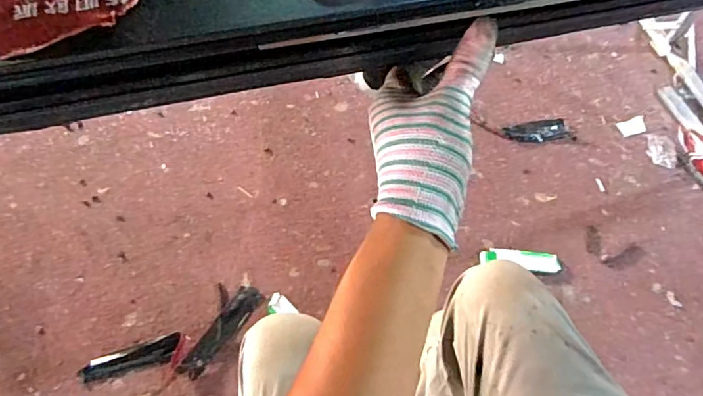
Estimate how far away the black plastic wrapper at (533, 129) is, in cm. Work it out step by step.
Endpoints: (503, 135), (568, 128)
Physical size: about 18.4 cm
Size in the image = sqrt((568 - 503)^2 + (135 - 128)^2) = 65 px
Focal length: about 520 px
Distance = focal length * physical size / size in the image = 520 * 18.4 / 65 = 147.2 cm
